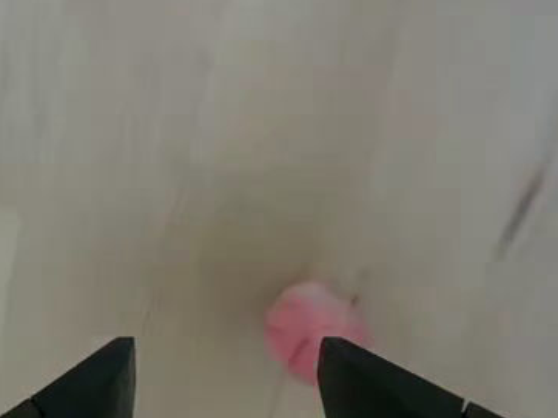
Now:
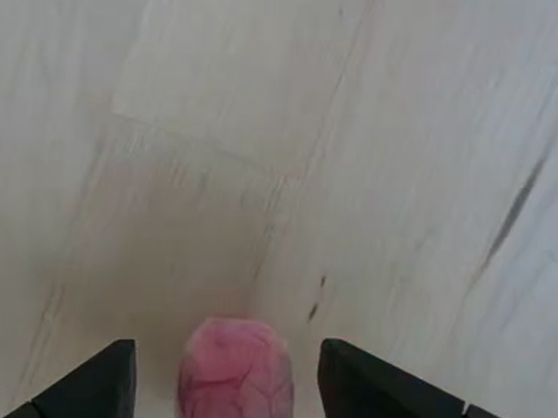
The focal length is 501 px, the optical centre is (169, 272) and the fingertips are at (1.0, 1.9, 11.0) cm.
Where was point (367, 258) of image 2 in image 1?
[399, 250]
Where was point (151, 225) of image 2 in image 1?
[226, 235]
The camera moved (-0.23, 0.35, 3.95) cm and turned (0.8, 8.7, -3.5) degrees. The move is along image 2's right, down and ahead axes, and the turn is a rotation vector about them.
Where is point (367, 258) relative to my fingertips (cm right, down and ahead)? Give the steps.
Match in image 1: (399, 250)
Lens distortion: small
Corrected for the turn = (399, 250) rotated by (-0.8, -8.7, 3.5) degrees = (313, 269)
Shift in x = 313 - 367 = -54 px
Pixels from centre = 313 - 169 = 144 px
Depth = (focal length · move right - pixels from centre · move ahead) / shift = (501 · (-0.23) - 144 · 3.95) / (-54) = (-115.23 - 568.8) / (-54) = -684.03 / (-54) = 12.7 cm
Right of the camera = (x - centre x) · depth / focal length = (367 - 169) · 12.7 / 501 = 5.0 cm
Down from the camera = (y - centre y) · depth / focal length = (258 - 272) · 12.7 / 501 = -0.4 cm
Offset = (right, down, depth) - fingertips = (5.0, -0.4, 12.7) - (1.0, 1.9, 11.0) = (4.0, -2.3, 1.7) cm
Between the fingers? no
